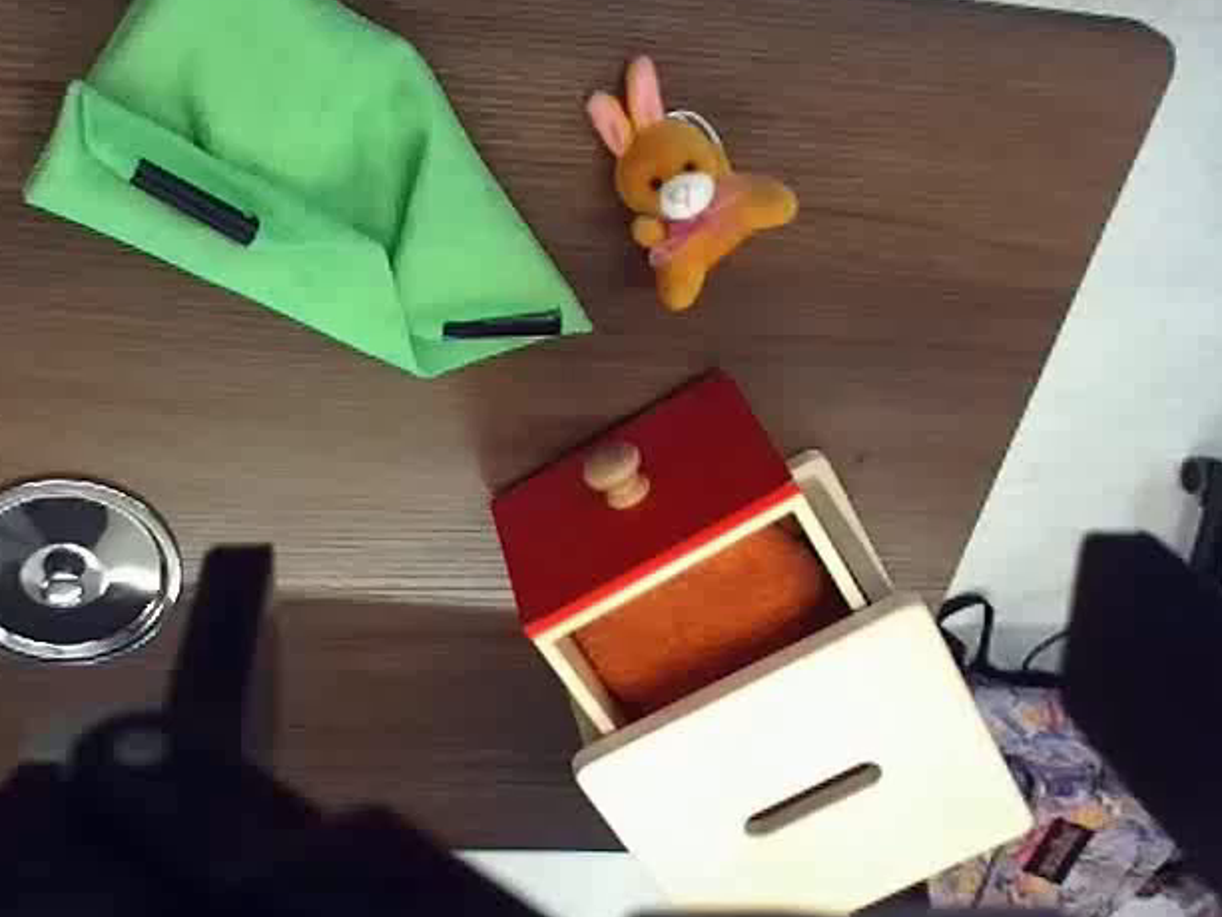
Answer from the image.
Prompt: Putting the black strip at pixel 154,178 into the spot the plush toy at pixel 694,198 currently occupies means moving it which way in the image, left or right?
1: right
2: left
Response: 1

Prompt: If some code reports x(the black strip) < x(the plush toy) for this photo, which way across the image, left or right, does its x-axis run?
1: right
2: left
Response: 1

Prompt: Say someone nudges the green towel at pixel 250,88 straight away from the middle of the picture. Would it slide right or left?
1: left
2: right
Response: 1

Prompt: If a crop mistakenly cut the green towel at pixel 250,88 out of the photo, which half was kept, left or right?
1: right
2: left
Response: 1

